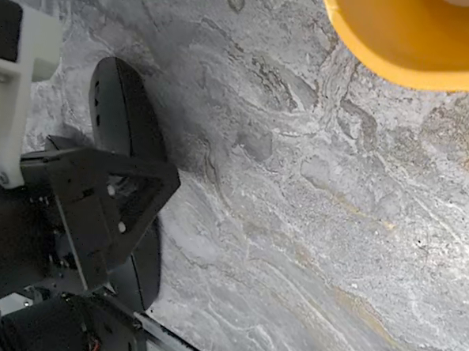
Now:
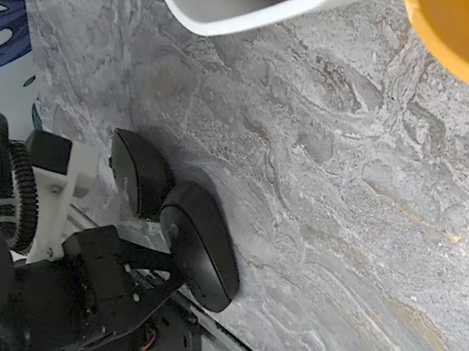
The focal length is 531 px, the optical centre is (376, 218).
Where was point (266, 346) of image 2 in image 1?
[214, 345]
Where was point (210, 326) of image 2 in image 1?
[156, 331]
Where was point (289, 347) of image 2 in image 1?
[237, 343]
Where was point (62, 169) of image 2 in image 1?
moved
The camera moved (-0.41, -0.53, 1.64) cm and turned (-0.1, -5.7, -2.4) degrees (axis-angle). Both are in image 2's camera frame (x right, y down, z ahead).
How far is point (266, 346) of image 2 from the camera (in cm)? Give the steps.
In image 1: (214, 345)
Lens distortion: small, but non-square pixels can throw off triangulation
Estimated depth ≈ 39.5 cm
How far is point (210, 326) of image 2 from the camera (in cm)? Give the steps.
In image 1: (156, 331)
Lens distortion: small, but non-square pixels can throw off triangulation
Estimated depth ≈ 44.8 cm
